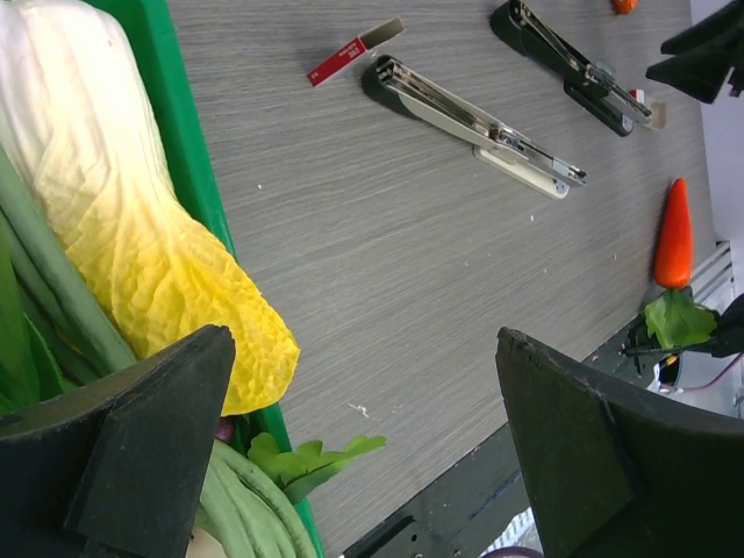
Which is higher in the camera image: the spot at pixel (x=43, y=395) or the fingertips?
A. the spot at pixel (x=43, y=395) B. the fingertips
B. the fingertips

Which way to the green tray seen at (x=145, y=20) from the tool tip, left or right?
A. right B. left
B. left

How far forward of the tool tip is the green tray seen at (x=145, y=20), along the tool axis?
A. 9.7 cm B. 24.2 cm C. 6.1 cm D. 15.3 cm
D. 15.3 cm

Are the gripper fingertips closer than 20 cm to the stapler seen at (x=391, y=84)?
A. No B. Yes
A. No

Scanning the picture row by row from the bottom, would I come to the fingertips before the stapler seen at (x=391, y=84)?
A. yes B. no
A. yes

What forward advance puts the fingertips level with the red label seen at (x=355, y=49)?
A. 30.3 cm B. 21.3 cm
B. 21.3 cm

